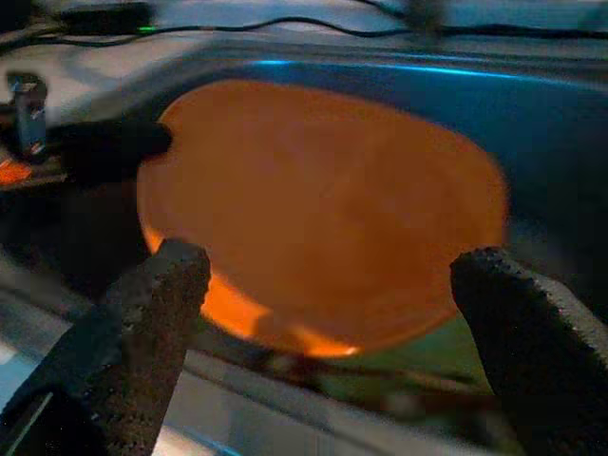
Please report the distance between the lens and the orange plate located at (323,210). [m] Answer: 0.251 m
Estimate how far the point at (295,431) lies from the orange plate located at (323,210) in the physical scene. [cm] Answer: 14.8 cm
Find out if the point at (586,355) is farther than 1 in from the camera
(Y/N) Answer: Y
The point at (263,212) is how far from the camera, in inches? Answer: 9.9 in
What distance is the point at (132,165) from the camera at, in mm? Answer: 249 mm
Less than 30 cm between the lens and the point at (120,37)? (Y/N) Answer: N
